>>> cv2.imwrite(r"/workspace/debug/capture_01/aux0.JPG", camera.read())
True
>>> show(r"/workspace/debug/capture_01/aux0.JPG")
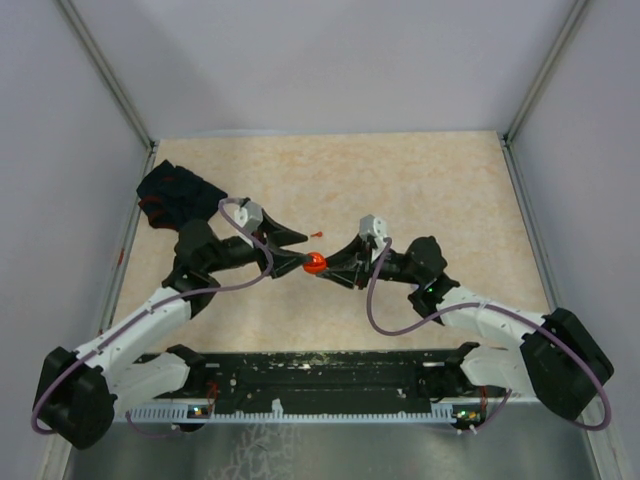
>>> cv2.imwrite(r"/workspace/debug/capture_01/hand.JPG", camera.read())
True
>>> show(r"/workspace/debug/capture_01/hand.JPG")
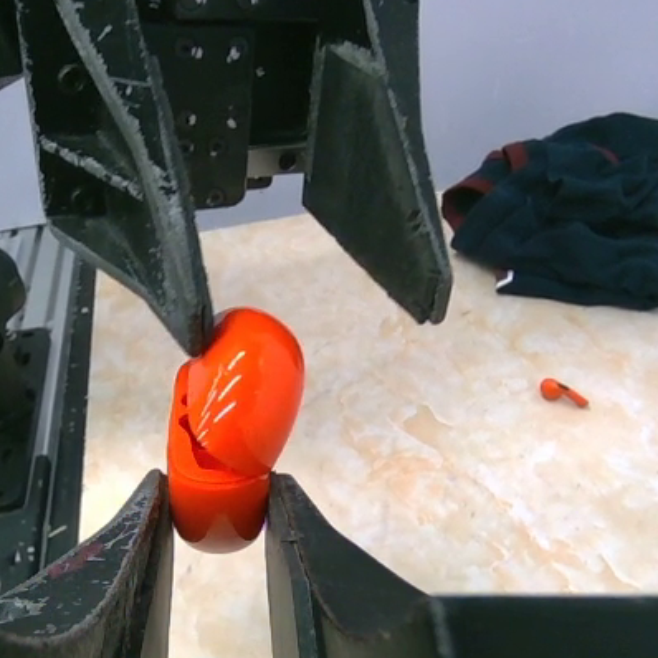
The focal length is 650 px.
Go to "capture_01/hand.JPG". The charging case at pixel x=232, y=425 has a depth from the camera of 117mm.
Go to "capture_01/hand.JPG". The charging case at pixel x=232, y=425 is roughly 23mm across.
